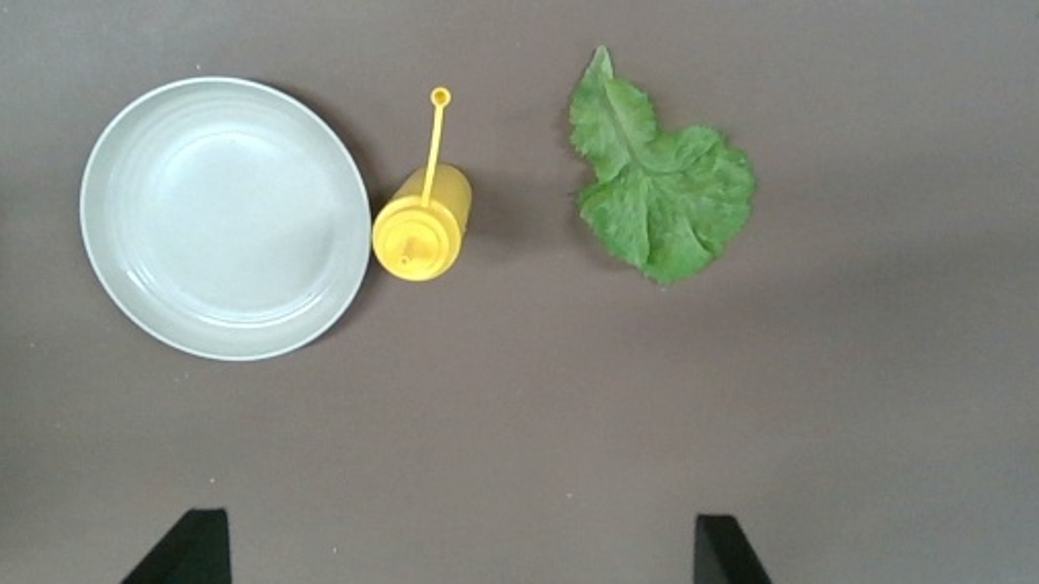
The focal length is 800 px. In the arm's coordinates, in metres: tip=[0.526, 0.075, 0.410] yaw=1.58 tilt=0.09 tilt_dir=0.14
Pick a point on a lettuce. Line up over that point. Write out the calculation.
Lettuce: at (656, 181)
Where the gripper would land: (493, 210)
Gap right in the image ≈ 0.114 m
Gap up in the image ≈ 0.021 m
Image right, in the arm's axes = (cos(yaw), sin(yaw)) = (cos(1.58), sin(1.58)) = (-0.009, 1.000)
Image up, in the arm's axes = (-sin(yaw), cos(yaw)) = (-1.000, -0.009)
Move = gap right · image right + gap up · image up = 0.114 · (-0.009, 1.000) + 0.021 · (-1.000, -0.009) = (-0.022, 0.114) m
New position = tip + move = (0.526, 0.075) + (-0.022, 0.114) = (0.504, 0.189) m
Distance to move = √((-0.022)² + 0.114²) = 0.116 m
Lined up to begin with (within 0.02 m)? 0.116 ≥ 0.02, so no
